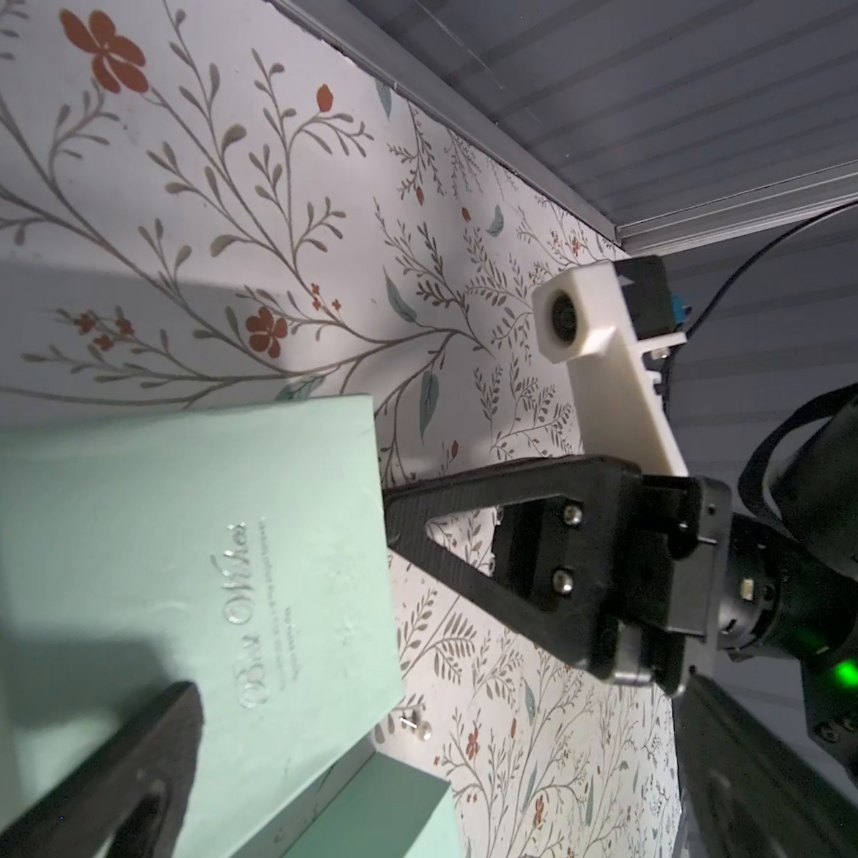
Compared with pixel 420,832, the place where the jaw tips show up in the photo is higher.
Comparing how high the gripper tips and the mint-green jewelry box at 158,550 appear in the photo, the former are lower.
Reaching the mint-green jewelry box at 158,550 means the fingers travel 5.5 cm to the left, 2.5 cm up and 1.3 cm forward.
